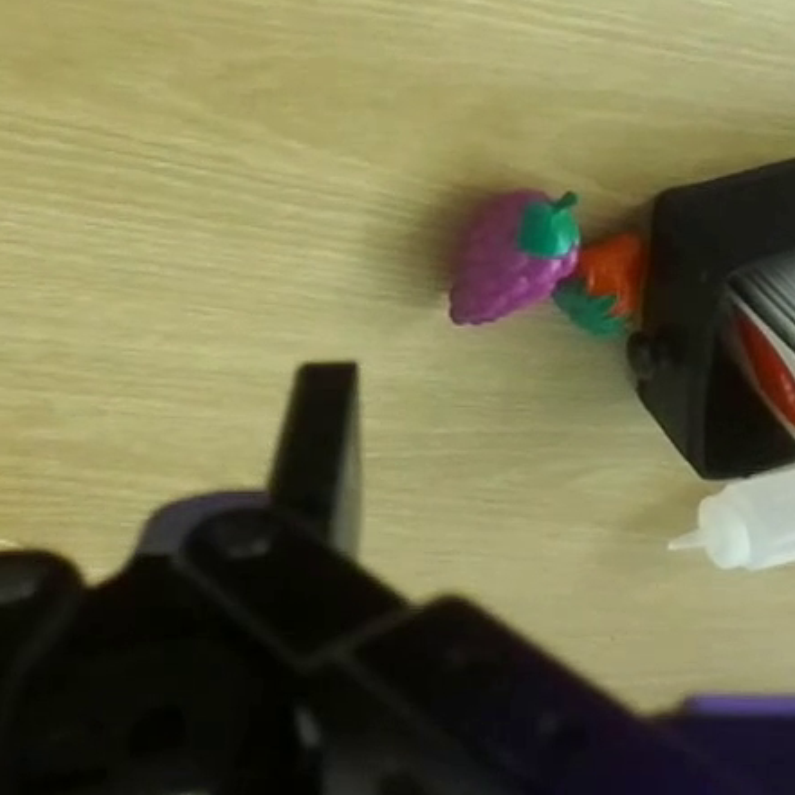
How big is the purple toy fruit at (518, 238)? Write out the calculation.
Physical size: about 5.6 cm
Opposite edges: (509, 313), (525, 190)
Apparent size = sqrt((525 - 509)^2 + (313 - 190)^2) = 124 px
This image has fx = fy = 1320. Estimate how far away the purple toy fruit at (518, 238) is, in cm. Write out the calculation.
Depth = focal length * physical size / apparent size = 1320 * 5.6 / 124 = 59.6 cm
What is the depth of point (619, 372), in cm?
69.5
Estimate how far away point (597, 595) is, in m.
0.800
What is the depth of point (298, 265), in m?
0.588
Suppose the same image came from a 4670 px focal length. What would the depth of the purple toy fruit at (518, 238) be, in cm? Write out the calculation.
Depth = focal length * physical size / apparent size = 4670 * 5.6 / 124 = 210.9 cm
